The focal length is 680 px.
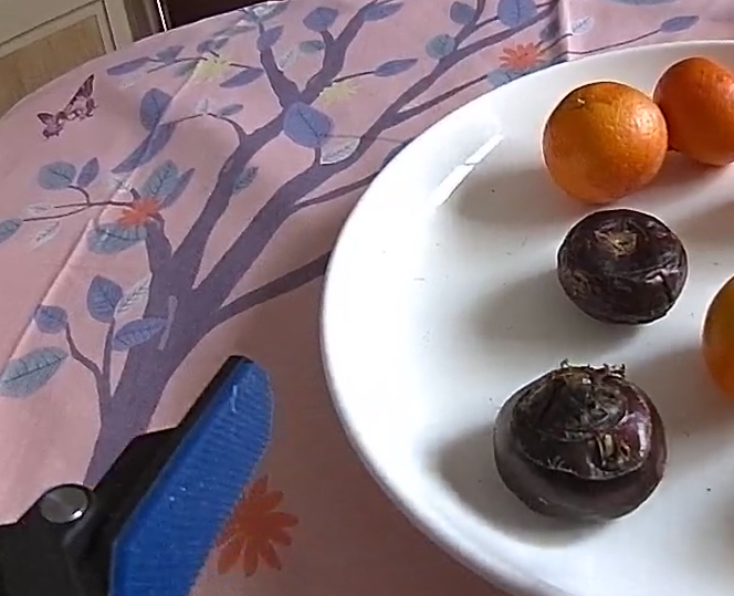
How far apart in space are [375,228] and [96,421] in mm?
135

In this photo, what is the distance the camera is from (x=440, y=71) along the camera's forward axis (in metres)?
0.372

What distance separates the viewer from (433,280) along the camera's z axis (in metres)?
0.238

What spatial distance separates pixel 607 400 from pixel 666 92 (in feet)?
0.454

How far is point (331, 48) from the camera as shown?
42.5 centimetres

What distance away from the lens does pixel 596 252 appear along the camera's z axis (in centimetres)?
19.7

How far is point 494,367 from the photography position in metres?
0.208

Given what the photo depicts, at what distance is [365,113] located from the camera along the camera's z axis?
14.31 inches

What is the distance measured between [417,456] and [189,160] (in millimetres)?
257

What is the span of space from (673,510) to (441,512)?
6.0cm

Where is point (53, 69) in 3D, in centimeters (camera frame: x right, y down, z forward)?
(-56.8, -36.4, 105.8)

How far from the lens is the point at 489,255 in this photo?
9.54 inches

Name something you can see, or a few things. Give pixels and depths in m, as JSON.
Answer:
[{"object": "white plate", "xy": [420, 296], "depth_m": 0.232}]

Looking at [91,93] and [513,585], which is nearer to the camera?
[513,585]

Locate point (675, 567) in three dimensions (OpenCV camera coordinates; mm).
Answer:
(69, 67, 141)

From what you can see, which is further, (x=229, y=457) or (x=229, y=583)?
(x=229, y=583)

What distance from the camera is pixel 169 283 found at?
11.82 inches

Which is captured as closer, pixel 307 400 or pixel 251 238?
pixel 307 400
